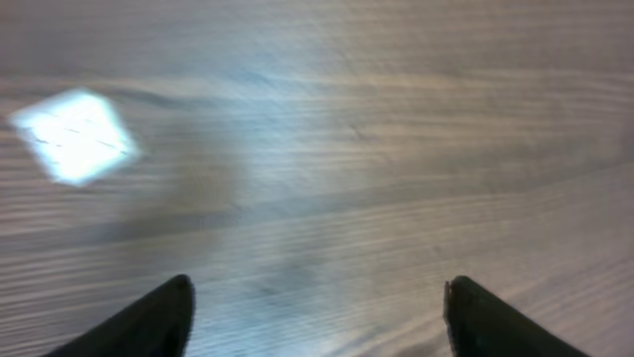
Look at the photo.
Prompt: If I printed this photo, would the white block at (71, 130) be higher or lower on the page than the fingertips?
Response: In the photo, the white block at (71, 130) appears higher than the fingertips.

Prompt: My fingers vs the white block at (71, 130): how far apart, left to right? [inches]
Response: Looks like 3.9 in to the left.

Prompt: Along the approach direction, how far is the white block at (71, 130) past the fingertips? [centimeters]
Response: Looks like 5.3 cm.

